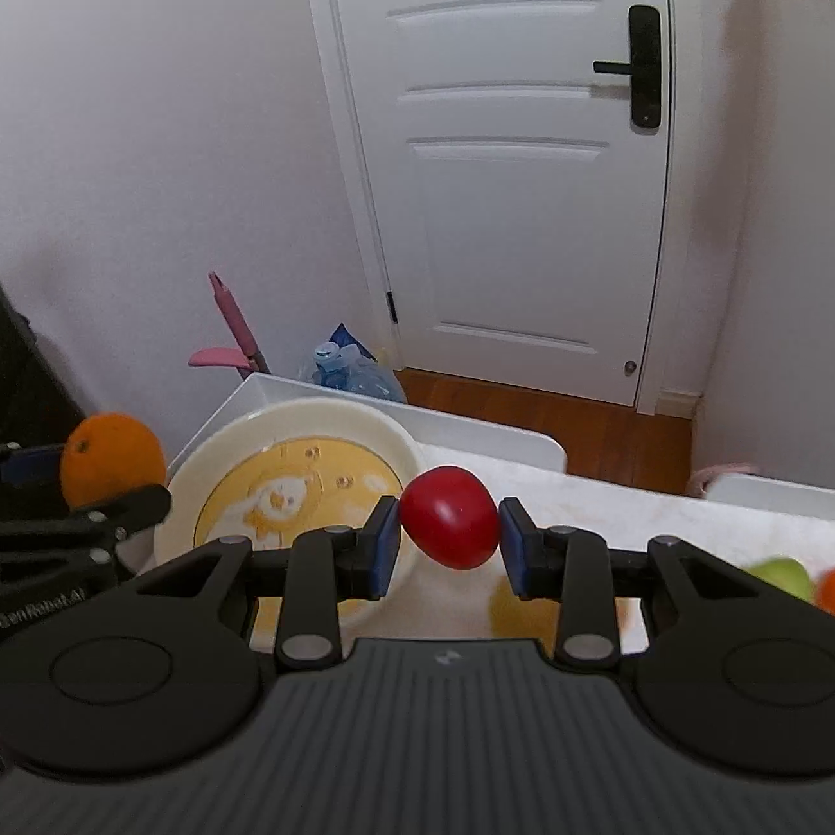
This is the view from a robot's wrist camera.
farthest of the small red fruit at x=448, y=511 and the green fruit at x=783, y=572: The green fruit
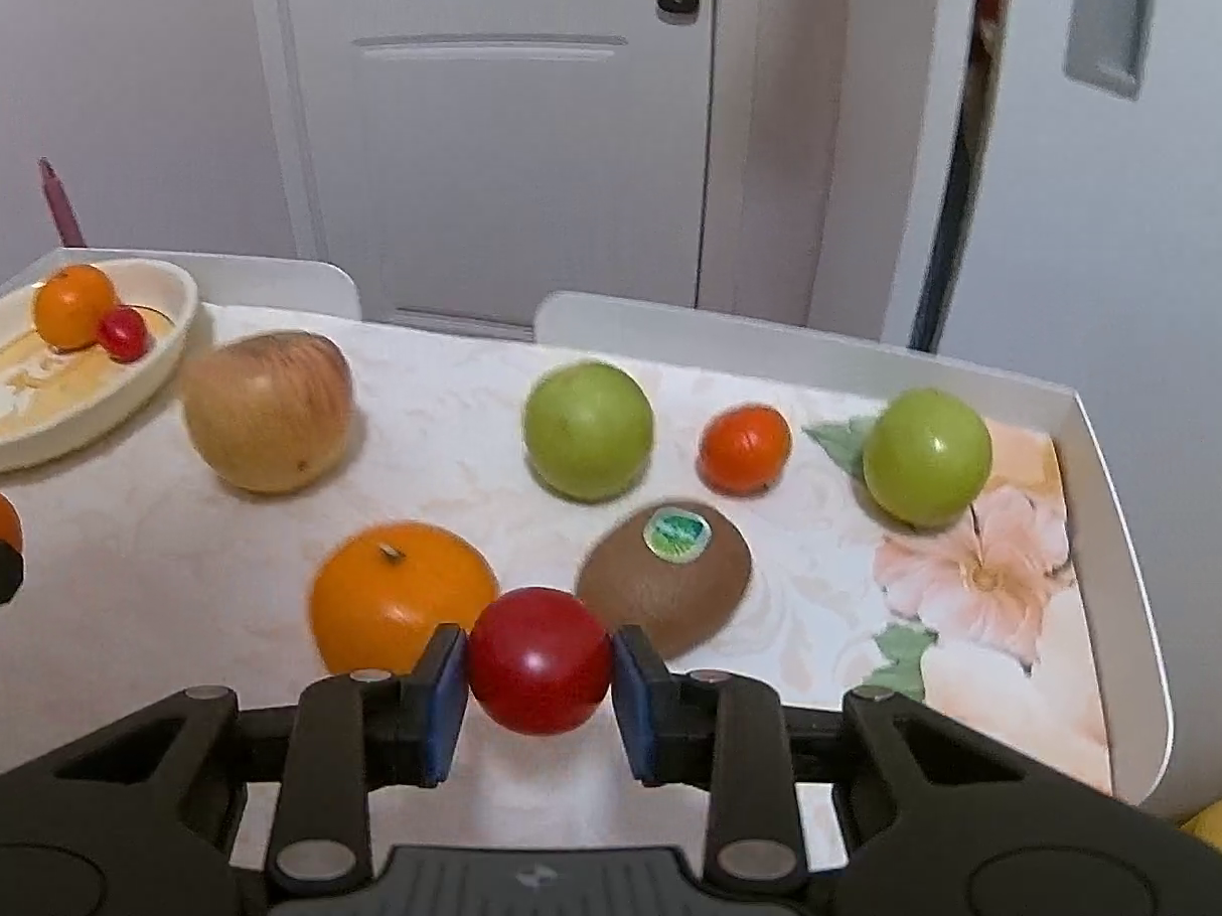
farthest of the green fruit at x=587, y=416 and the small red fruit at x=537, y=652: The green fruit
